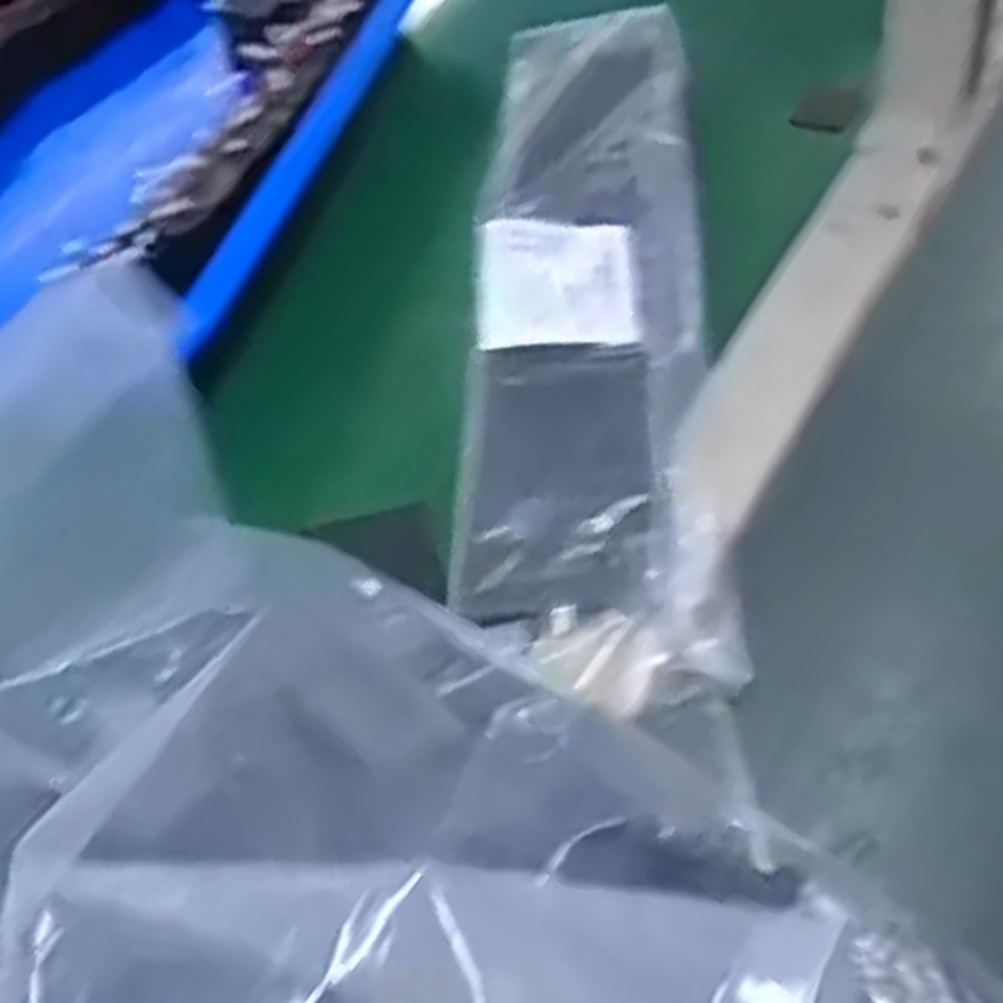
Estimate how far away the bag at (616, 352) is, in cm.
53.4
